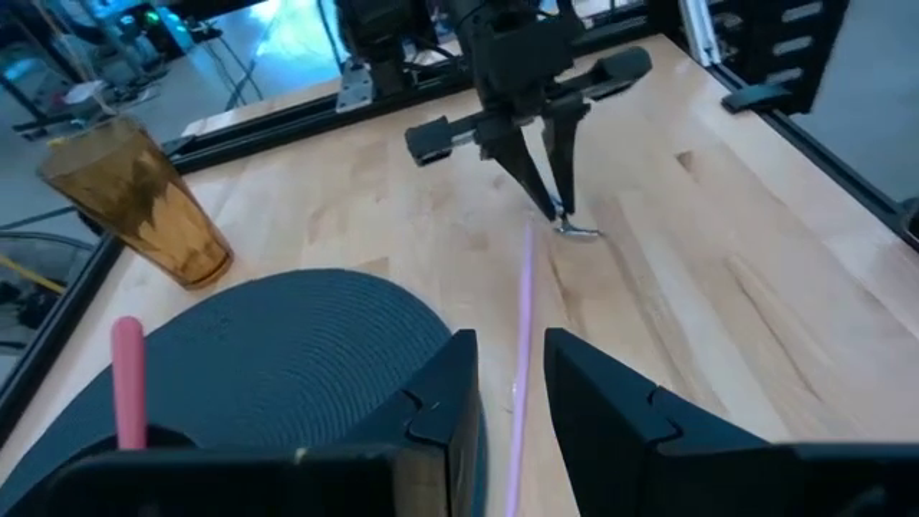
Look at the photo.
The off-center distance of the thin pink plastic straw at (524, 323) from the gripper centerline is 3.5 cm right.
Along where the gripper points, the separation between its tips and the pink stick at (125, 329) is 14.9 cm.
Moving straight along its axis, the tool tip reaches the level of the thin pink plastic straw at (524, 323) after 21.6 cm.
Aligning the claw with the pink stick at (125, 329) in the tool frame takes 21.3 cm left and 7.6 cm down.
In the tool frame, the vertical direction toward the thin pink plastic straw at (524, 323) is down.
